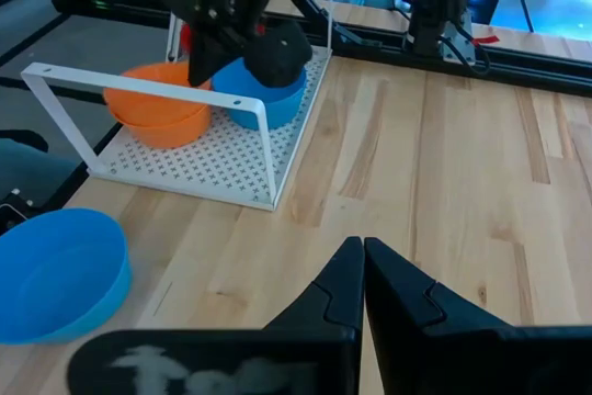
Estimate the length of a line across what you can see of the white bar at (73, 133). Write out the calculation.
True size ≈ 12.7 cm
Edge pixels: (29, 74), (102, 172)
Size in the image = √((102 - 29)² + (172 - 74)²) = 122 px
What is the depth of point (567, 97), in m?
0.554
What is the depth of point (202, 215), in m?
0.384
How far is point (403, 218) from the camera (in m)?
0.396
